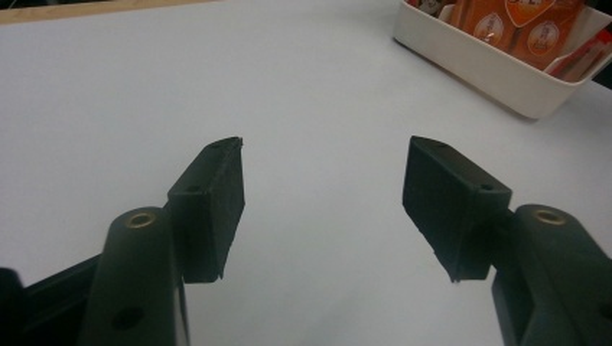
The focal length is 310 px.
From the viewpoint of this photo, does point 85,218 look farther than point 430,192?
Yes

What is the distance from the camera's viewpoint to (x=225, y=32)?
0.35m

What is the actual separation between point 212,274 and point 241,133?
18.2 centimetres

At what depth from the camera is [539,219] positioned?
70 mm

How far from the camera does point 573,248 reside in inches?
2.43

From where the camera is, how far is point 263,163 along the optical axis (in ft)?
0.76

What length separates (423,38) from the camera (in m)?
0.39

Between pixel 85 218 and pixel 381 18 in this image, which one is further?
pixel 381 18

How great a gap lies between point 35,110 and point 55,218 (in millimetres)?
102

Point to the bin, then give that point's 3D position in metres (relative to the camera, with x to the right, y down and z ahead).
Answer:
(475,65), at (0.192, -0.122, 0.352)

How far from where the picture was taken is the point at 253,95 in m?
0.28

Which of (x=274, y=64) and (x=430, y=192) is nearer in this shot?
(x=430, y=192)

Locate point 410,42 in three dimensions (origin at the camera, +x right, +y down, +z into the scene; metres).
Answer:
(0.135, -0.169, 0.402)

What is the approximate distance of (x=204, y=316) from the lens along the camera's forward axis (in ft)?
0.52

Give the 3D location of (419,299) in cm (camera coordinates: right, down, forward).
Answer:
(6.7, 7.5, 18.6)

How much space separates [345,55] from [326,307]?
29.5 centimetres

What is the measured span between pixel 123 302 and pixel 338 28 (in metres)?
0.43

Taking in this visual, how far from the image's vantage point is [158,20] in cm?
34.3
